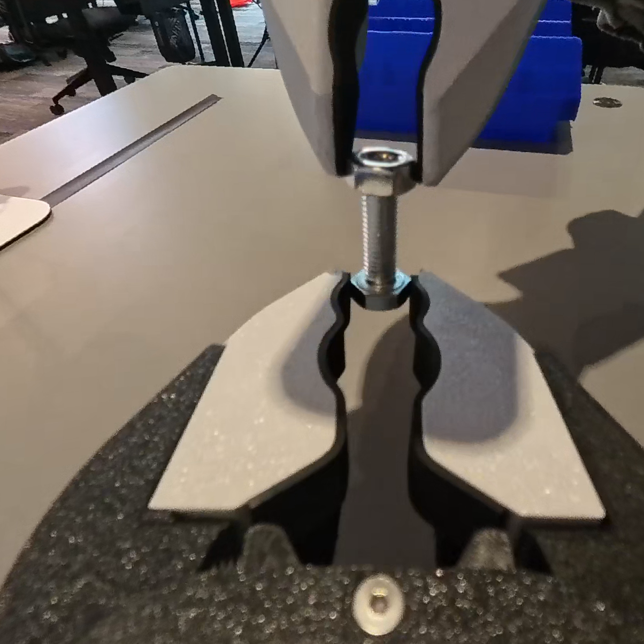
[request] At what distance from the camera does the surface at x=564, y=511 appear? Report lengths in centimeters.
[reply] 6.0
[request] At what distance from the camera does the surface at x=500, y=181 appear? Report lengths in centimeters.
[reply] 38.4
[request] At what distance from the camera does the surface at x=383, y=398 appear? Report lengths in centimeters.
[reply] 23.4
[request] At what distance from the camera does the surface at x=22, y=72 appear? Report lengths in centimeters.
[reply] 378.6
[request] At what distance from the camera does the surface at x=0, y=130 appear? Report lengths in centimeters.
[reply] 284.3
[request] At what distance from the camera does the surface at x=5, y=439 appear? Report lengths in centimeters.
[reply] 25.4
